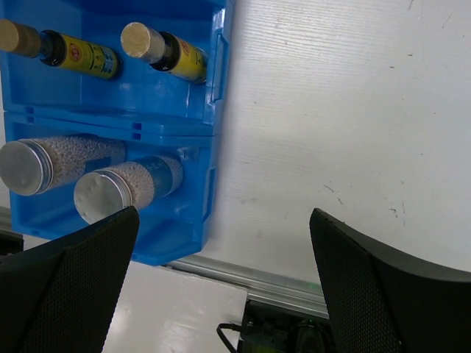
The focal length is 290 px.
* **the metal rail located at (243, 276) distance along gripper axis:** 8.3 centimetres
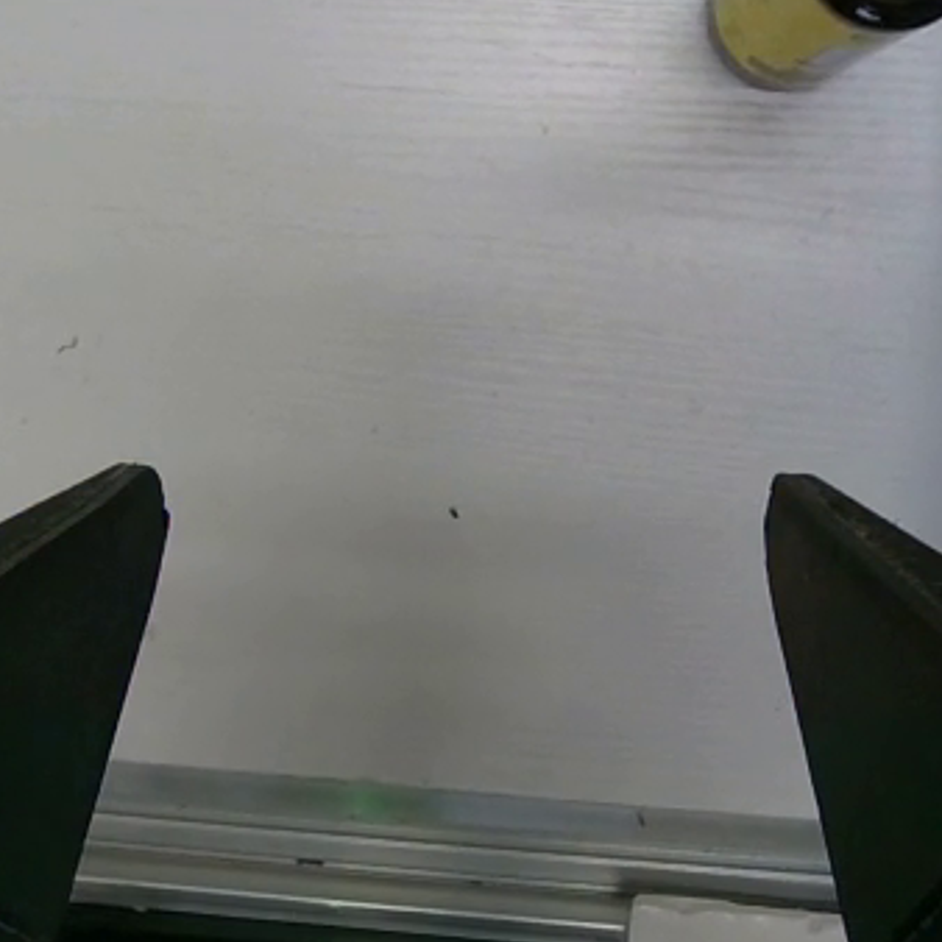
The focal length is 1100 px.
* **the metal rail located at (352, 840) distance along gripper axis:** 2.9 centimetres
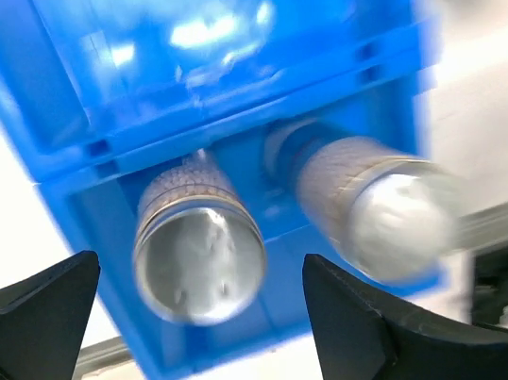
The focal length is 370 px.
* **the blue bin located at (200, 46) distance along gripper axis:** 18.2 centimetres
